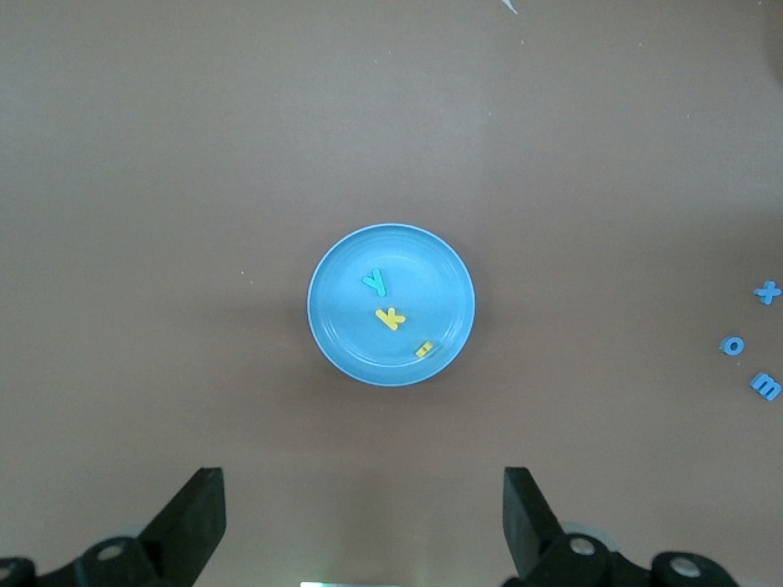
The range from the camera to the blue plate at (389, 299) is twenty-three inches.
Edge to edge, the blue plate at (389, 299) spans eight inches.
